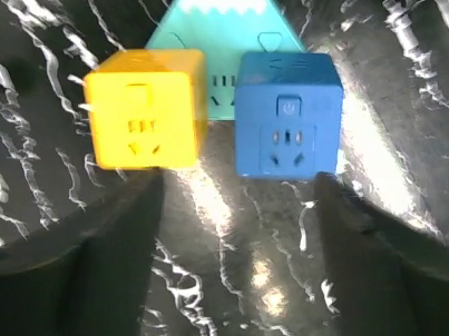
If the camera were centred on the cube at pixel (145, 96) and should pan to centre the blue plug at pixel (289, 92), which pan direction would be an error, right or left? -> left
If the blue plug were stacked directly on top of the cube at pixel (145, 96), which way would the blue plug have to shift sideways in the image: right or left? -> left
